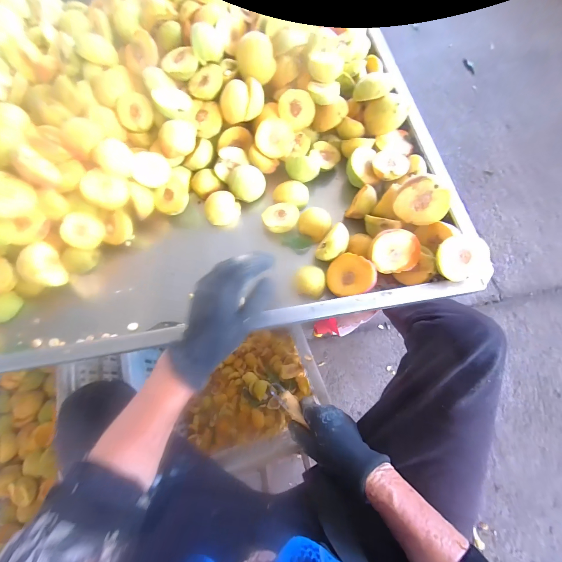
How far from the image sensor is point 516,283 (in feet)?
2.748

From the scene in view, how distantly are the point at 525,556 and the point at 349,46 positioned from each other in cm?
112.8

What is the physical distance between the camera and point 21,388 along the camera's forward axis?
68.3cm

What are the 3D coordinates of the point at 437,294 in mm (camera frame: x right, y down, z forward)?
(209, 18, 356)

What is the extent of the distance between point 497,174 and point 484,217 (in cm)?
24.0

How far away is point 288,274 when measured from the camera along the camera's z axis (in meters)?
0.461

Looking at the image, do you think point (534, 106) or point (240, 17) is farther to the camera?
point (534, 106)

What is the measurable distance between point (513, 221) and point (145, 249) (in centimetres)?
115.5

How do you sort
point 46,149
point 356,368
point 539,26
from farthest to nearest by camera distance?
point 539,26, point 356,368, point 46,149

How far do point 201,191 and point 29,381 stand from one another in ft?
2.266

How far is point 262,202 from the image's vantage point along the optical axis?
49.5 cm

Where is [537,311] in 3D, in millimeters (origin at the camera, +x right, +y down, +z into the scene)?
(781, 92, 812)

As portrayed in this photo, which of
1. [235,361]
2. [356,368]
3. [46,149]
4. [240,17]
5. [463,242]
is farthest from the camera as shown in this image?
[356,368]

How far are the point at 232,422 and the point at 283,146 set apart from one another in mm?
584

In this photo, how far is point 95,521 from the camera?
0.716 feet

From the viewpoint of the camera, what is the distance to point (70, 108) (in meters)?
0.444

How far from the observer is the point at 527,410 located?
71.4cm

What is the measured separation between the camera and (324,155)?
1.575ft

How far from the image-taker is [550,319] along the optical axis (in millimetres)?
806

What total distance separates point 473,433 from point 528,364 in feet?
1.971

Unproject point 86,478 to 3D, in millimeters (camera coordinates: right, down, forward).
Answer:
(-168, 170, 230)

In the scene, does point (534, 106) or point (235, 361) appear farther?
point (534, 106)
